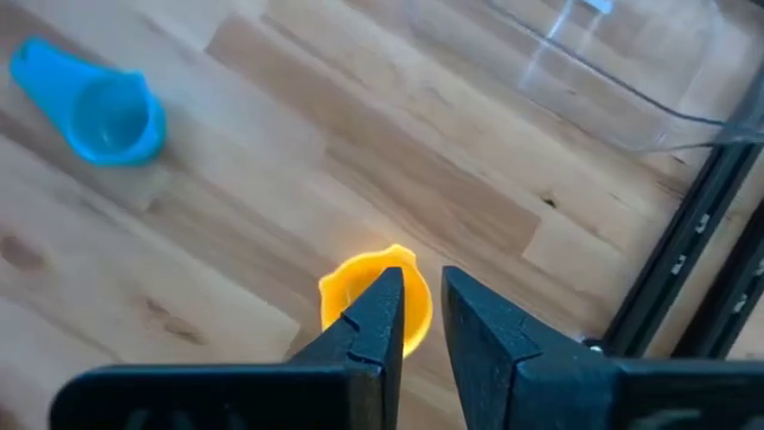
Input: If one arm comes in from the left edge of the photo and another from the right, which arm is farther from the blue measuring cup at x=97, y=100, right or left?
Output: right
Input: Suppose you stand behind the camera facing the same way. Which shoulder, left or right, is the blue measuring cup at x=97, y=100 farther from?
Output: right
